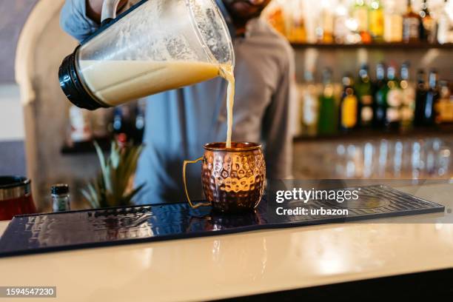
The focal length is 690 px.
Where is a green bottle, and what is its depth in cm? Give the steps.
Position in the image: (327, 106)
Edge pixels: (327, 68), (327, 135)
Size in the image = 135 − 68 = 67 px
Physical size ≈ 25.5 cm
Distance from the camera = focal length × physical size / size in the image = 690 × 25.5 / 67 = 262.6 cm
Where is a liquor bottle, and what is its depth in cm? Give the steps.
Position in the image: (406, 98)
Edge pixels: (405, 62), (407, 128)
Size in the image = √((407 − 405)² + (128 − 62)²) = 66 px
Physical size ≈ 25.9 cm
Distance from the camera = focal length × physical size / size in the image = 690 × 25.9 / 66 = 270.8 cm
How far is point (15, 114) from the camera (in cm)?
204.1
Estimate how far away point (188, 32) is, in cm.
112.3
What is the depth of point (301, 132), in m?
2.575
